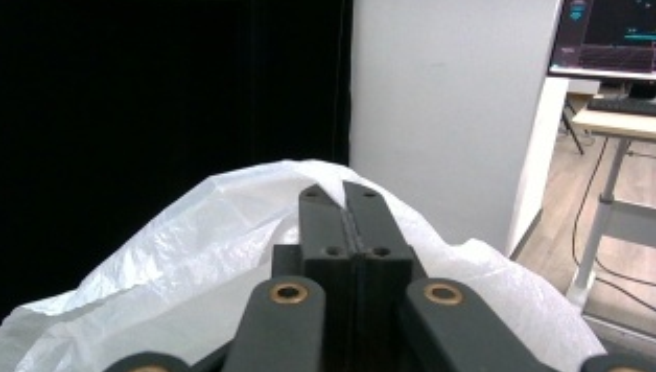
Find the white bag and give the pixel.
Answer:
(170, 258)

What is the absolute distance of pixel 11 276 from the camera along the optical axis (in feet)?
3.946

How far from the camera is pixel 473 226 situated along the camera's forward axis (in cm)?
188.1

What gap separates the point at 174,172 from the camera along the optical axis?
1601 millimetres

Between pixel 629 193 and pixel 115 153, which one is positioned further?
pixel 629 193

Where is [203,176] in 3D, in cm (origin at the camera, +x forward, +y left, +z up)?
(170.2, 47.5, 3.6)

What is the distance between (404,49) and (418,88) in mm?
165

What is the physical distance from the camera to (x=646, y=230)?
166.2cm

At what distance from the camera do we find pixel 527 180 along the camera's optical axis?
1.885 meters

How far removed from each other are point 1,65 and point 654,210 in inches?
80.27

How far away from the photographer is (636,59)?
4.993ft

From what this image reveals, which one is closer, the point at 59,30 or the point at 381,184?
the point at 59,30

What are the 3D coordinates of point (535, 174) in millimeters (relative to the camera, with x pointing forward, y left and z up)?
(2016, -890, 49)

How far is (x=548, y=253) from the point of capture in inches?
82.72

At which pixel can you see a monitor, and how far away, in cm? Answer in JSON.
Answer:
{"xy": [654, 24], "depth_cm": 147.6}

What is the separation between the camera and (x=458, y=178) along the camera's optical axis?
72.92 inches

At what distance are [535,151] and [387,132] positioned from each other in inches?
23.20

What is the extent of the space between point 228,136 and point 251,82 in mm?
235
